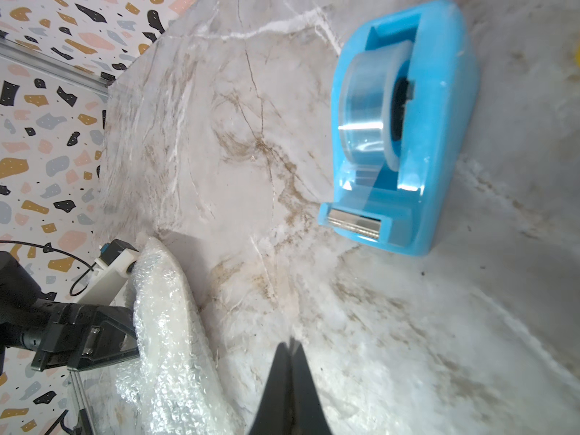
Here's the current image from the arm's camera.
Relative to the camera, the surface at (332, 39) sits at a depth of 17 centimeters.
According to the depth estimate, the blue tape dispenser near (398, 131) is 10 centimeters from the camera.
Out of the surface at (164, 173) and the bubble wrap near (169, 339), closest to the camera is the bubble wrap near (169, 339).
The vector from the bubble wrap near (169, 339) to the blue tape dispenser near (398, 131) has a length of 24 centimeters.
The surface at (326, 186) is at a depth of 17 centimeters.
